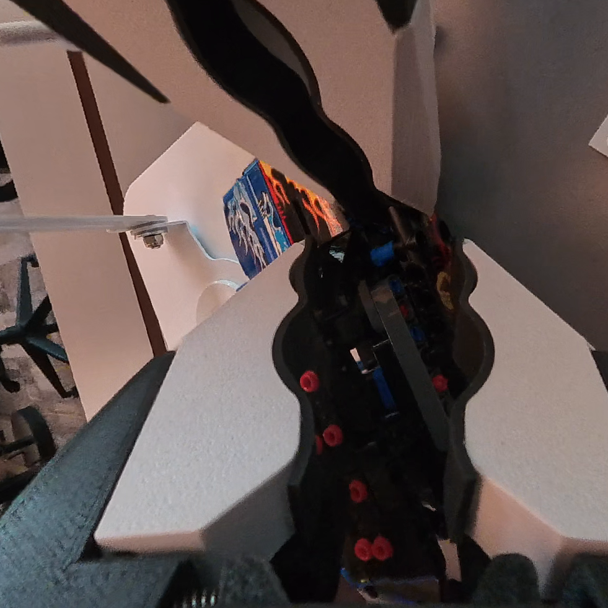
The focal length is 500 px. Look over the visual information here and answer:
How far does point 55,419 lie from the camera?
112.92 inches

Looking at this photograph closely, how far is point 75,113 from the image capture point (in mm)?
384

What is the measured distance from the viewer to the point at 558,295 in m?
0.17

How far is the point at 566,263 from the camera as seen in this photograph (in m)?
0.16

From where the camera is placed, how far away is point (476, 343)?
95mm

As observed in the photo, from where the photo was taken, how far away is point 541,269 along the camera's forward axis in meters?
0.17

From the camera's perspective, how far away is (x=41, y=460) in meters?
2.99

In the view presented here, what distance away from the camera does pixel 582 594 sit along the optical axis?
0.05 meters

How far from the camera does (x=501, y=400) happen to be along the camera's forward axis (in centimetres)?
7.8
